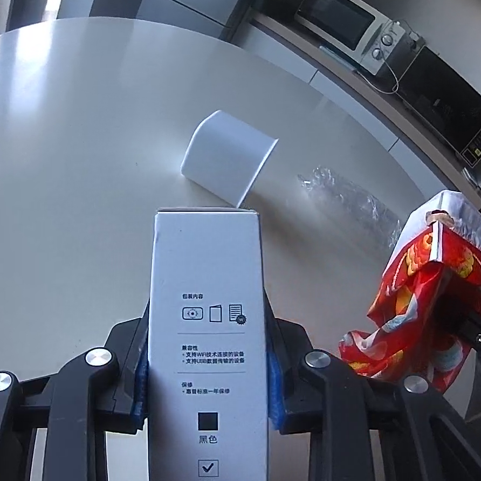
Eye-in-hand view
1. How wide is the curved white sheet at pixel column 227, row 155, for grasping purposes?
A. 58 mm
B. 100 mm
A.
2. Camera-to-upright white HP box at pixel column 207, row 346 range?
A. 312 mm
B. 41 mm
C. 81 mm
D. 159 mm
C.
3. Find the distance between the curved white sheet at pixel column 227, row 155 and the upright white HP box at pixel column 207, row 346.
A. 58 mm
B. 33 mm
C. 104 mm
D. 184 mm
D.
